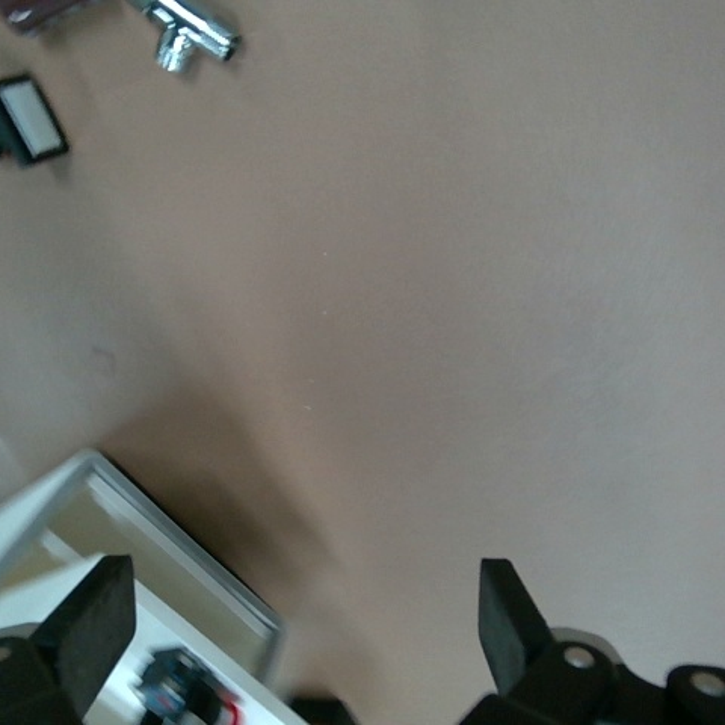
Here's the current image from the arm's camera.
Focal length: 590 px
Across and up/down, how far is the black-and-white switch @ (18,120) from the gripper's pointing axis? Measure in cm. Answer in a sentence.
In the tool frame, pointing the fingers straight at the black-and-white switch @ (18,120) calls for a shift of 18.7 cm to the left and 19.6 cm up.
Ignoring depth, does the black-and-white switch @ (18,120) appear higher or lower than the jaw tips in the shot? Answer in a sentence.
The black-and-white switch @ (18,120) is higher in the shot.
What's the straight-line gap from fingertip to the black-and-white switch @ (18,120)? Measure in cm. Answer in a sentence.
Measured from the fingertips, the black-and-white switch @ (18,120) is 34.1 cm away.
